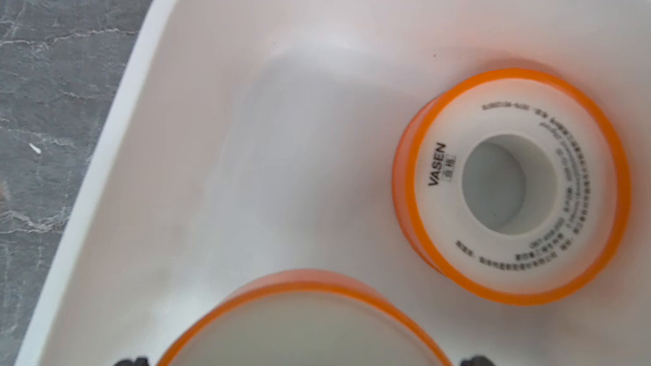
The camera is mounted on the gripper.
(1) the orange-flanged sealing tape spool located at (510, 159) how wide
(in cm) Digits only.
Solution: 7.2
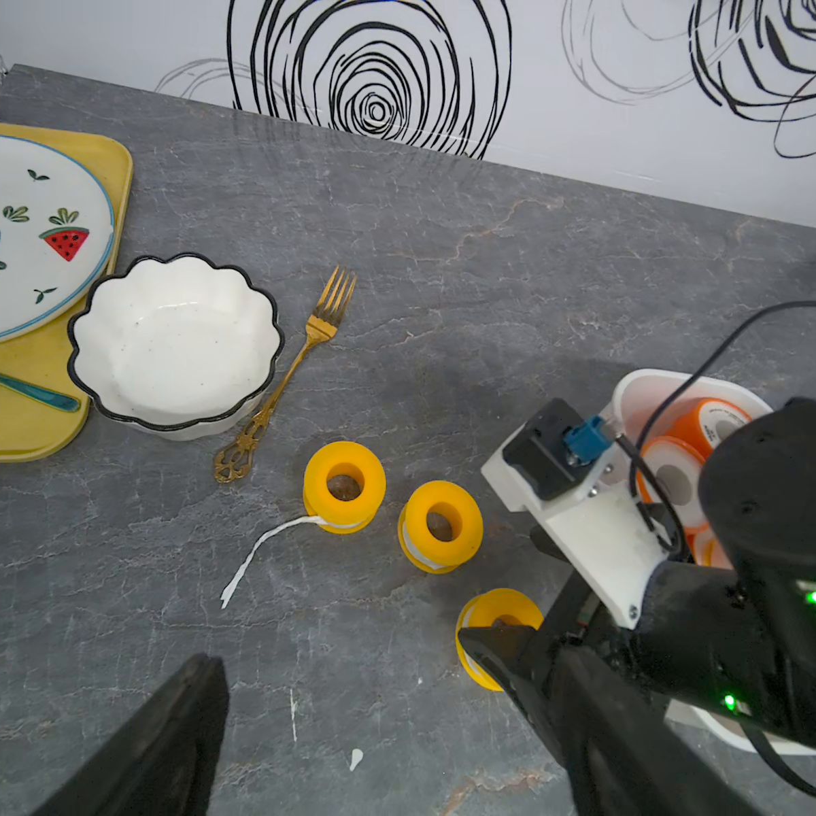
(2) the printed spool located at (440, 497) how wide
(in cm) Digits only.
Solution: 6.2
